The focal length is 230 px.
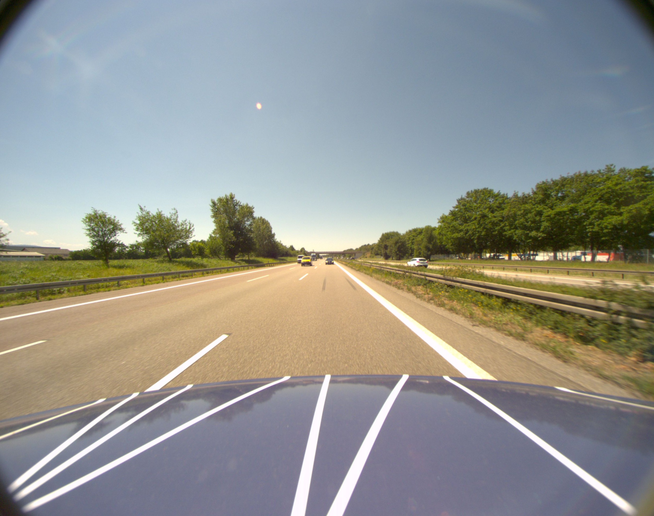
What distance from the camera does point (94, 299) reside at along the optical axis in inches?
427

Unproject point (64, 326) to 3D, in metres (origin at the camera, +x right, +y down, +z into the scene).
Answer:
(-7.35, 1.84, 6.41)

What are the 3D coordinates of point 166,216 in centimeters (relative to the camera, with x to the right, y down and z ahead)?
(-2139, -583, 3046)

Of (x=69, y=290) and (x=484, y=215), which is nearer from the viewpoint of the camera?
(x=69, y=290)

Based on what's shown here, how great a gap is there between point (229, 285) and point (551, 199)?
168ft

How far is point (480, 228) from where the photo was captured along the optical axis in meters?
49.5

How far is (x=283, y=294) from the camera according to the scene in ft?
34.9

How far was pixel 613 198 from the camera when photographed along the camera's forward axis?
2931 cm

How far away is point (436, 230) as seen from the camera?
74624 mm

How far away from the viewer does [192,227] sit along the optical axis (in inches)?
1189

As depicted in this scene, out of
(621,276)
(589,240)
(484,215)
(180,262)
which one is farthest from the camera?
(484,215)

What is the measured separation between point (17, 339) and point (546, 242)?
61.0 meters

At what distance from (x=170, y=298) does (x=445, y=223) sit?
7057 cm

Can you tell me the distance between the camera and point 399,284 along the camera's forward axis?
12.3 meters

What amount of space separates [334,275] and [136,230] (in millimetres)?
25795

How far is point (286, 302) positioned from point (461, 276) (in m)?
6.21

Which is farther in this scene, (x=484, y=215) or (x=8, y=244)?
(x=484, y=215)

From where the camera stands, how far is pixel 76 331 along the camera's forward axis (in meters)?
5.82

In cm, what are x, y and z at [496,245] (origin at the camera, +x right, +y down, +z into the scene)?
(4452, -389, 6085)

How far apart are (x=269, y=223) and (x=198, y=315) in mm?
73442

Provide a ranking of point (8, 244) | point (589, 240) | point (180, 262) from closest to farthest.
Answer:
point (8, 244)
point (180, 262)
point (589, 240)

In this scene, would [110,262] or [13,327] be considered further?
[110,262]

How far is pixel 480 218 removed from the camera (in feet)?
160
